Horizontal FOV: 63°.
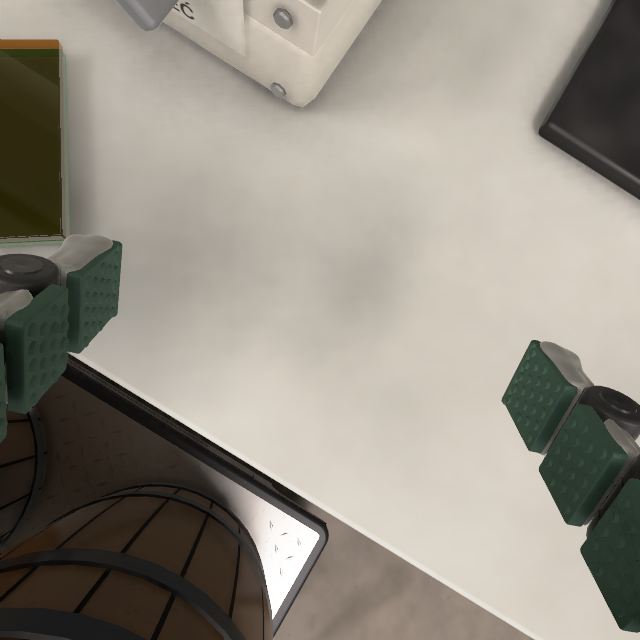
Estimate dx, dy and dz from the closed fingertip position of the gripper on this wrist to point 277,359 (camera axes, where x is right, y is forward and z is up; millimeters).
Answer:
(-20, 84, -16)

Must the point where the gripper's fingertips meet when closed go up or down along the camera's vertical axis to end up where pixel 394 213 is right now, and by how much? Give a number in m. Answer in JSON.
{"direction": "up", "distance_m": 0.053}

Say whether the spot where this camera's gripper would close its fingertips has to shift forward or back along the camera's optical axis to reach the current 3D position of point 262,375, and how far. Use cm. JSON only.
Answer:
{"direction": "forward", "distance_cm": 8.2}

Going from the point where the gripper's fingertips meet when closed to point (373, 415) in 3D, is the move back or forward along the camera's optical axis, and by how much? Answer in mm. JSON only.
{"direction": "forward", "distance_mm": 85}

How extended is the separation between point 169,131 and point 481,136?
0.15m

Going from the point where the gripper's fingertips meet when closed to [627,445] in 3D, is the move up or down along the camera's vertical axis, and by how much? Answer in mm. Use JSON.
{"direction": "down", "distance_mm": 25}

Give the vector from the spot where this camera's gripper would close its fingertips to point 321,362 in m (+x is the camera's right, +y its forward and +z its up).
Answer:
(-0.001, 0.086, -0.018)

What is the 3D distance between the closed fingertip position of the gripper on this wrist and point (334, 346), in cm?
8.8

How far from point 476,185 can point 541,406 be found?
5.91 inches

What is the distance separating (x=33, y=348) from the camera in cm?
10.2

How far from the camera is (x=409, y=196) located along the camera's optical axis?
0.25 metres

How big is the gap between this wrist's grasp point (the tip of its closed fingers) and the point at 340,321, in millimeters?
90

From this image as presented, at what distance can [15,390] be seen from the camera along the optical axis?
0.341 feet

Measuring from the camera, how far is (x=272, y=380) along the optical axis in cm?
23.2

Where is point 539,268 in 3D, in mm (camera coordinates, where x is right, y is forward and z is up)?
(107, 254, 25)

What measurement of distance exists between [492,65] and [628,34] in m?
0.07

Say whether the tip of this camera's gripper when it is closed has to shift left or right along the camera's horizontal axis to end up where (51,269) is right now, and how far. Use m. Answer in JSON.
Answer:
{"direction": "left", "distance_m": 0.061}

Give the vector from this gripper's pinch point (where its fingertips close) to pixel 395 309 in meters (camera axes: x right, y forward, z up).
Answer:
(0.034, 0.093, 0.006)

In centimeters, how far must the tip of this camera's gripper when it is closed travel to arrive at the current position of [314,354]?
8.7

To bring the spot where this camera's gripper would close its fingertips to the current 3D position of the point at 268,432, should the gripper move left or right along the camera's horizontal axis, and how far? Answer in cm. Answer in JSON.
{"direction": "left", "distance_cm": 2.4}
